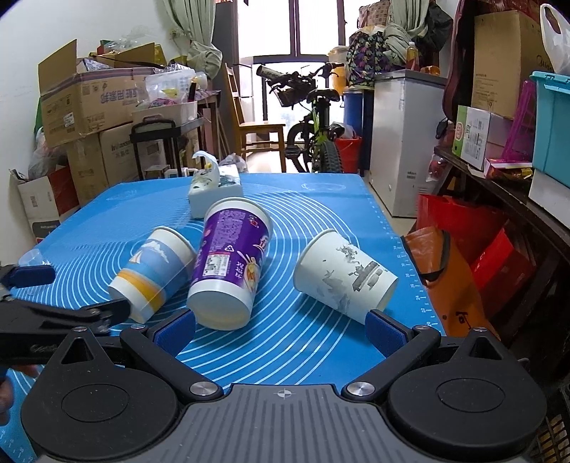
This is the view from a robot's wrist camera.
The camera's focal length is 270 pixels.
From the viewpoint of someone standing in front of the camera but facing away from the lens, on which side, right or left, does the white cup near x=342, y=274 sit relative to the blue cup near x=157, y=270?
right

A point further along the ray from the blue cup near x=157, y=270 past the white cup near x=342, y=274 lies on which side of the white cup near x=342, y=274, right or left?
right

